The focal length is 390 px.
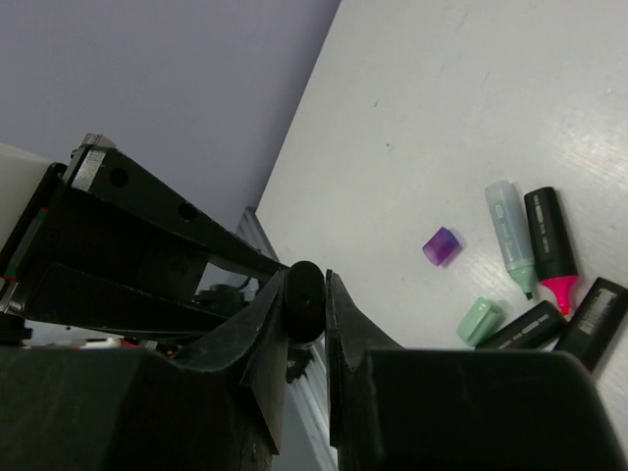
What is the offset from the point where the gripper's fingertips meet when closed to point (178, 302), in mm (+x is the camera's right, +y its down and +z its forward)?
(-58, 12, 21)

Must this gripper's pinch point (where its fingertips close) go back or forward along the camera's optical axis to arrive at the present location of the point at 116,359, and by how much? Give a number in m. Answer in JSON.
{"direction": "back", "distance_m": 0.116}

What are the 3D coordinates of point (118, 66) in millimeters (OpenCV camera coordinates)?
(-321, -264, 602)

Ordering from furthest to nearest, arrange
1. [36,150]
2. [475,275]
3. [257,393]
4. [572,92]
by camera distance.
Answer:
[36,150] → [475,275] → [572,92] → [257,393]

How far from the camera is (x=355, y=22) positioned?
0.588 m

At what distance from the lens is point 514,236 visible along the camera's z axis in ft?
1.034

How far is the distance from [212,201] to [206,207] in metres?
0.018

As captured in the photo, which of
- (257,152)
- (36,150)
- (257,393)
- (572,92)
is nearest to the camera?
(257,393)

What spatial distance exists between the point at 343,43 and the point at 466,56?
0.265 m

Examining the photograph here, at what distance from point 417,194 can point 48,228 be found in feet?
1.173

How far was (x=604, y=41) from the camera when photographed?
29.2cm

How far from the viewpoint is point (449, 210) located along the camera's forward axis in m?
0.390

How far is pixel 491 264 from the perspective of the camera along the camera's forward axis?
344 mm

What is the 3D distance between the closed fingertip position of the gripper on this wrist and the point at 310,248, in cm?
45.5

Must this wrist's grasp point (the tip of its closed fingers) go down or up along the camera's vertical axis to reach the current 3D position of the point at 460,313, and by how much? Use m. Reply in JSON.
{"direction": "down", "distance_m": 0.057}

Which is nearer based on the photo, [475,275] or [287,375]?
[475,275]

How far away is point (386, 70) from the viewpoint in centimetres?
51.0

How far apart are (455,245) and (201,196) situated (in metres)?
0.560

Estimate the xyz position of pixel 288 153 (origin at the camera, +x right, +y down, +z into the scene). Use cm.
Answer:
(-6.1, -14.8, 71.6)

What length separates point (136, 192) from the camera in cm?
16.0

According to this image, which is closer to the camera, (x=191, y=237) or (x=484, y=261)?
(x=191, y=237)

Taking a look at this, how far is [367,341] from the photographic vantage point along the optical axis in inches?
3.21

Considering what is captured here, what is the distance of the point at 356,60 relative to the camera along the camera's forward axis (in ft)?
1.870

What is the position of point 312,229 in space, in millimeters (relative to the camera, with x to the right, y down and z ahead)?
(-14, -7, 606)

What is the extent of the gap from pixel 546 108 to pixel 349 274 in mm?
291

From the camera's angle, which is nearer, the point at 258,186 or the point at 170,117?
the point at 170,117

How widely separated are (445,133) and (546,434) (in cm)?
41.4
